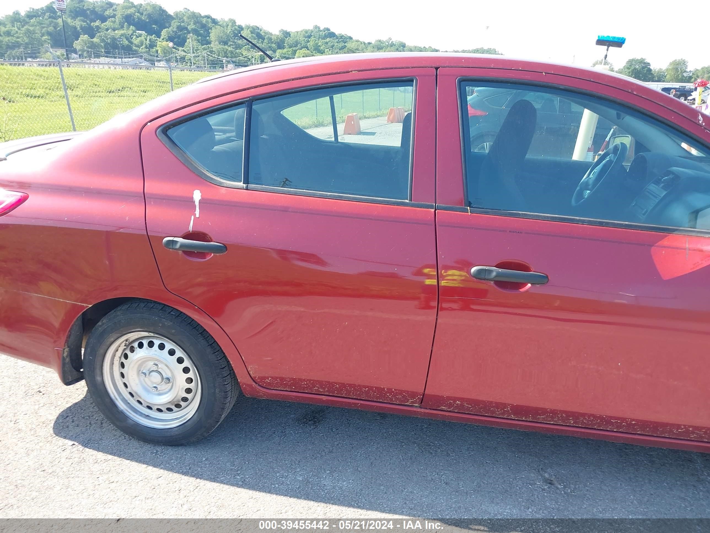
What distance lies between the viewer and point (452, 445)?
2.73 metres

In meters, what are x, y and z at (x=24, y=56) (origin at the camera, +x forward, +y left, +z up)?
(20.03, 11.84, 7.51)

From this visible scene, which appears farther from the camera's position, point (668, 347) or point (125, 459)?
point (125, 459)

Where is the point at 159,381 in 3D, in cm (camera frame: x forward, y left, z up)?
(262, 92, -54)

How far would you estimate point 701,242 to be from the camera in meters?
2.09

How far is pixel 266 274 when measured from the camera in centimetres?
230

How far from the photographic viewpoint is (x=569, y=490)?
2426 mm

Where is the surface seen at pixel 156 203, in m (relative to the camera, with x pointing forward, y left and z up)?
(2.37, 0.84, 0.26)

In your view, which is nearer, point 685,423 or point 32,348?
point 685,423

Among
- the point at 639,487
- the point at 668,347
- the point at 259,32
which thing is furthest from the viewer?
the point at 259,32

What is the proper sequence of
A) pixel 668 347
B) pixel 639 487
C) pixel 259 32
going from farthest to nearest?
pixel 259 32
pixel 639 487
pixel 668 347

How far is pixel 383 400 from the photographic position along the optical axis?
2.44m

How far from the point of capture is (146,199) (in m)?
2.38

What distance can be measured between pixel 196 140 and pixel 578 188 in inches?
63.7

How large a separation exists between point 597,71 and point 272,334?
5.66 feet

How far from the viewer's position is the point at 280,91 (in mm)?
2381

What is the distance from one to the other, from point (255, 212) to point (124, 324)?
799 mm

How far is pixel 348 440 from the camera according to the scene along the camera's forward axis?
2748 mm

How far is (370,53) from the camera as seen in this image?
2541 millimetres

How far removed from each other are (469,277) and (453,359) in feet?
1.17

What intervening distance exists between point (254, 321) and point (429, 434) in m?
1.10

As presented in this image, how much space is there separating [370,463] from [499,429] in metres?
0.73
